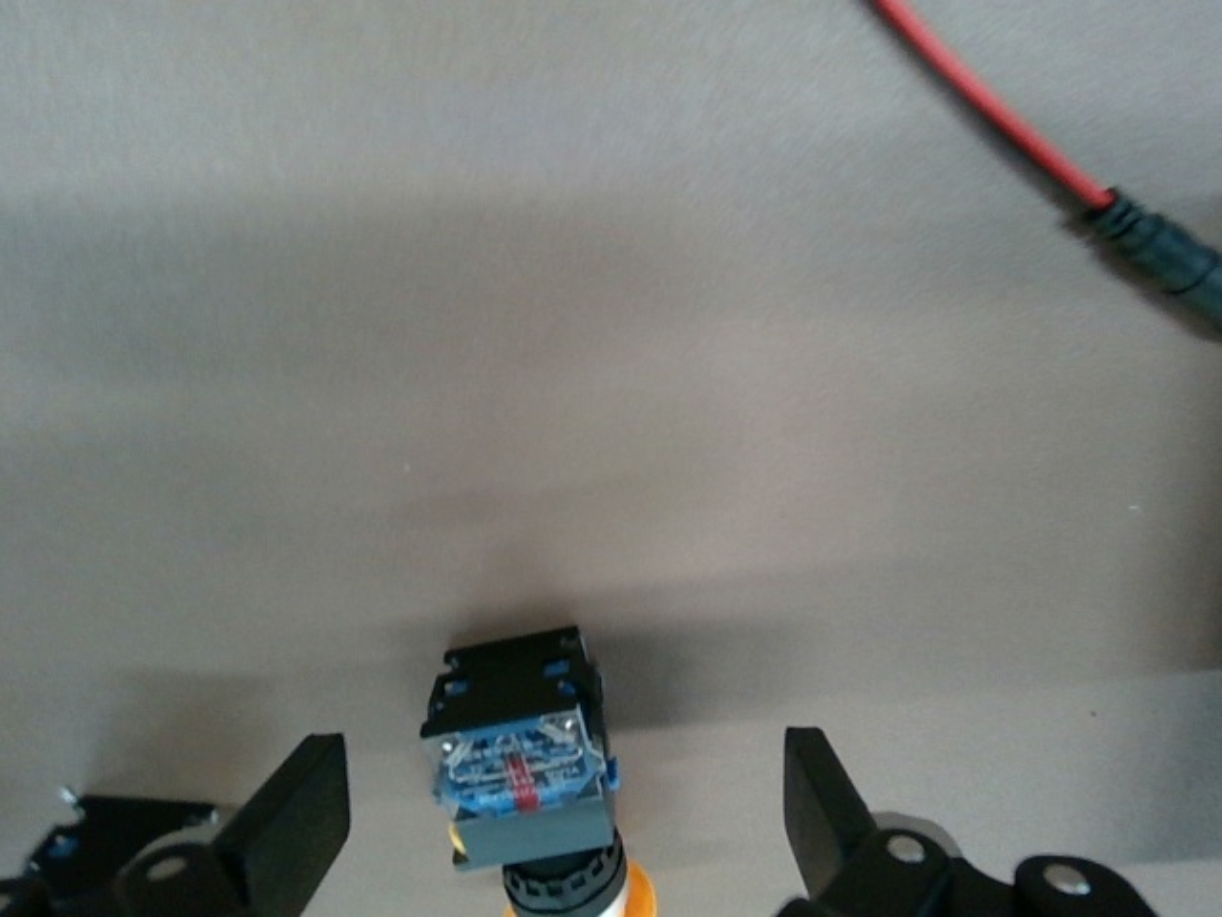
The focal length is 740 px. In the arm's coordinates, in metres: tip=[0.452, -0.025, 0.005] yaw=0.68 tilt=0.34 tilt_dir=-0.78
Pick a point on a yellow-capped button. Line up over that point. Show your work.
Yellow-capped button: at (520, 757)
Spot straight below the gripper: (570, 746)
Error right in the picture ≈ -0.011 m
Error up in the picture ≈ 0.007 m
Picture right, in the arm's axes = (cos(yaw), sin(yaw)) = (cos(0.68), sin(0.68)) = (0.778, 0.629)
Picture up, in the arm's axes = (-sin(yaw), cos(yaw)) = (-0.629, 0.778)
Move = error right × picture right + error up × picture up = -0.011 × (0.778, 0.629) + 0.007 × (-0.629, 0.778) = (-0.013, -0.001) m
Target = tip + move = (0.452, -0.025) + (-0.013, -0.001) = (0.439, -0.026) m
Distance to move = √((-0.013)² + (-0.001)²) = 0.013 m
Already lined up (within 0.02 m)? 0.013 < 0.02, so yes
